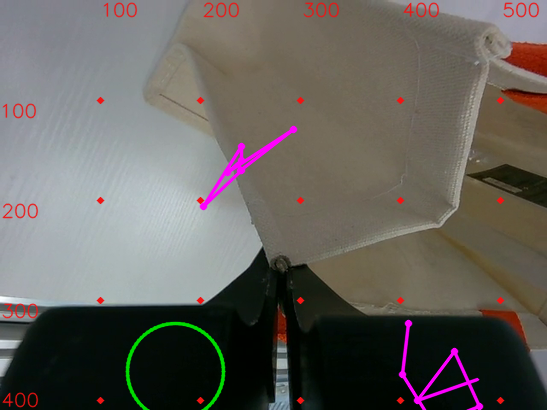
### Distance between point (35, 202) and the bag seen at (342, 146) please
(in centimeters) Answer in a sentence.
Point (35, 202) and the bag seen at (342, 146) are 23.7 cm apart.

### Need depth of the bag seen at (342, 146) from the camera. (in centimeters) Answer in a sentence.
The photo places the bag seen at (342, 146) at a depth of 16.2 cm.

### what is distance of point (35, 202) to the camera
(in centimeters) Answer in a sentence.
The distance from the camera to point (35, 202) comes out to 25.3 cm.

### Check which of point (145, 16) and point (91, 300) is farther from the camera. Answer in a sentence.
Of point (145, 16) and point (91, 300), the camera is farther from point (91, 300).

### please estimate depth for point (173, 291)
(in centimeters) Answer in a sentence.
Relative to the camera, point (173, 291) sits at a depth of 34.9 cm.

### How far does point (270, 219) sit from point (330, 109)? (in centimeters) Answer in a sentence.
The distance separating point (330, 109) and point (270, 219) is roughly 8.1 cm.

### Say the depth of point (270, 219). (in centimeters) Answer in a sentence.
Relative to the camera, point (270, 219) sits at a depth of 12.3 cm.

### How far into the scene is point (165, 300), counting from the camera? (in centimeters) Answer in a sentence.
The distance from the camera to point (165, 300) comes out to 34.8 cm.

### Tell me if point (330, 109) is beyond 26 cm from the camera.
nope

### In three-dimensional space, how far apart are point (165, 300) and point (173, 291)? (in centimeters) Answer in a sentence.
The Euclidean distance from point (165, 300) to point (173, 291) measures 1.2 cm.

